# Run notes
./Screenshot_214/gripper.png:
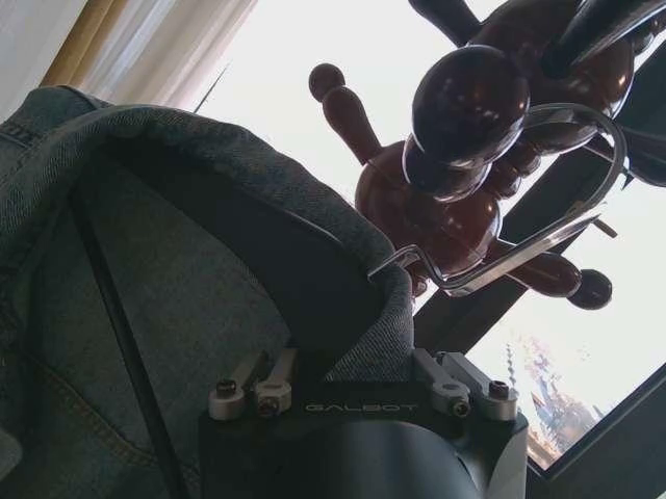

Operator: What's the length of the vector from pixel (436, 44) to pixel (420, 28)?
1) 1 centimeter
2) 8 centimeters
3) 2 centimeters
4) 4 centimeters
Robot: 2) 8 centimeters
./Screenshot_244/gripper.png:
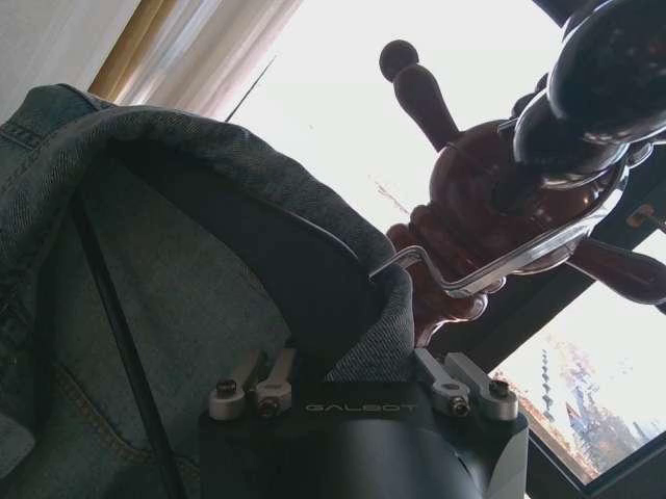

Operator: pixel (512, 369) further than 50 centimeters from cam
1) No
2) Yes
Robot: 2) Yes
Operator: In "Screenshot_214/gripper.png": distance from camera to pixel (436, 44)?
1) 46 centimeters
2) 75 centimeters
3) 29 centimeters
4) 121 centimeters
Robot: 4) 121 centimeters
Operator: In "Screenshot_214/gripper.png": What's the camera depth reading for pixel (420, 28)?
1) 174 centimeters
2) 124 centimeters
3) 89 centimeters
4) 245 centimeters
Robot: 2) 124 centimeters
